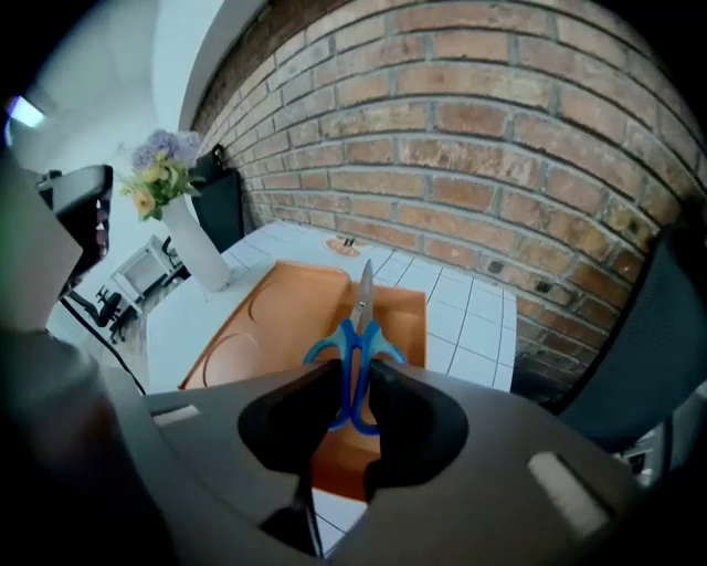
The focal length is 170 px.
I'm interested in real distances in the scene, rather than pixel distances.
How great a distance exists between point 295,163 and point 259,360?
49.2 centimetres

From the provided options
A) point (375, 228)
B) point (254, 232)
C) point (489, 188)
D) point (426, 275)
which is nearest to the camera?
point (489, 188)

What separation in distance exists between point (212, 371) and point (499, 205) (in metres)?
0.487

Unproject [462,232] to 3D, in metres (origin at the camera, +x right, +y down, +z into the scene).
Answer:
(0.199, -0.090, 0.274)

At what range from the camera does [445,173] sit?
230 millimetres

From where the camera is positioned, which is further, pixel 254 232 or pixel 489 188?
pixel 254 232

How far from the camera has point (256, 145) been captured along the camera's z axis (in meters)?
0.439

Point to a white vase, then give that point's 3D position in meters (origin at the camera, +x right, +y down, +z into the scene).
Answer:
(200, 258), at (-0.359, -0.053, 0.304)

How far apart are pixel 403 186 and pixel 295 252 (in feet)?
1.050

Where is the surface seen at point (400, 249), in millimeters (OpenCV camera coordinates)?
(106, -75, 384)

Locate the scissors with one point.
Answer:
(361, 333)

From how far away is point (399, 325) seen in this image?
0.801 feet

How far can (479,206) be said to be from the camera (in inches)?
8.96

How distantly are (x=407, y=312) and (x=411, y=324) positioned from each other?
20 mm

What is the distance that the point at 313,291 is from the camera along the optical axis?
232mm

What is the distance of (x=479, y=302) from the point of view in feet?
0.854

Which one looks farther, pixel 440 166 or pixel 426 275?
pixel 426 275

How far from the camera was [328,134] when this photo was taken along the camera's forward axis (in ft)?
0.975

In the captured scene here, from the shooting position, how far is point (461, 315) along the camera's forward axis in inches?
9.79
